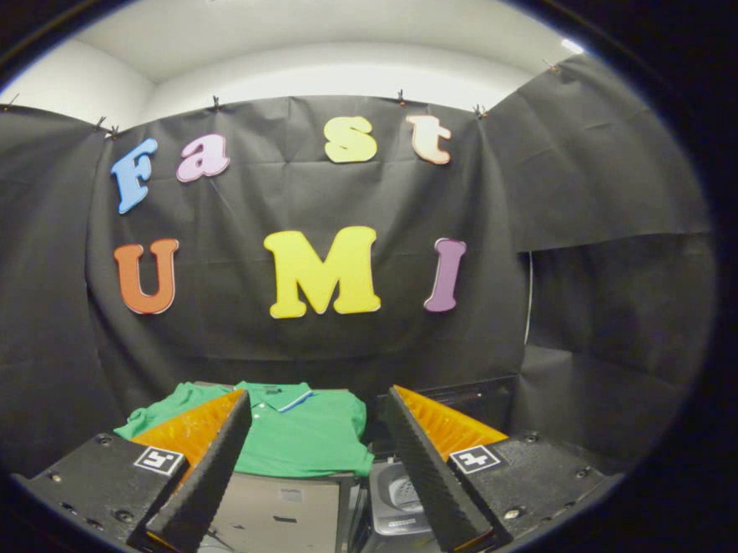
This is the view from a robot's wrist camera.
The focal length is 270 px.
Question: Which is further off, point (294, 373) or the green polo shirt at pixel (305, 437)?
Answer: point (294, 373)

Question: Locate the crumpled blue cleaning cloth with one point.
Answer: I can't spot any crumpled blue cleaning cloth.

